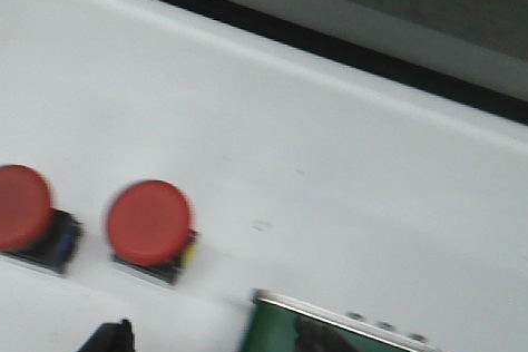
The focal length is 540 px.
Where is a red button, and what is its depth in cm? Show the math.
Pixel: (7, 204)
Opposite edges: (8, 165), (8, 250)
Size in the image = 250 - 165 = 85 px
True size ≈ 3.7 cm
Depth = focal length * true size / size in the image = 540 * 3.7 / 85 = 23.5 cm
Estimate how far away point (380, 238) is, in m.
0.311
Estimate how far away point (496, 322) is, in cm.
30.2
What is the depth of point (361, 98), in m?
0.335
